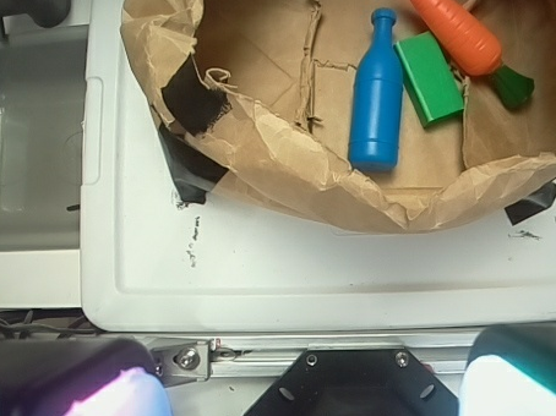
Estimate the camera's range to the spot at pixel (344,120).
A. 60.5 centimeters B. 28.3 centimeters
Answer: B. 28.3 centimeters
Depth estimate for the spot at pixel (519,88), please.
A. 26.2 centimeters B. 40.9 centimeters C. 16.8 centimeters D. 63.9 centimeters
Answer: A. 26.2 centimeters
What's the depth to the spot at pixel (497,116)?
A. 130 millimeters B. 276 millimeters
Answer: B. 276 millimeters
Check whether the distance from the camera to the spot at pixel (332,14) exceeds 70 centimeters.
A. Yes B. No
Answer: B. No
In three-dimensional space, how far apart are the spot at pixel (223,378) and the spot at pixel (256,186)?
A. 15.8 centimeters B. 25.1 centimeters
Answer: A. 15.8 centimeters
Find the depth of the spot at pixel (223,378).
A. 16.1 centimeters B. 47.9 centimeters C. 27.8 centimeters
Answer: C. 27.8 centimeters
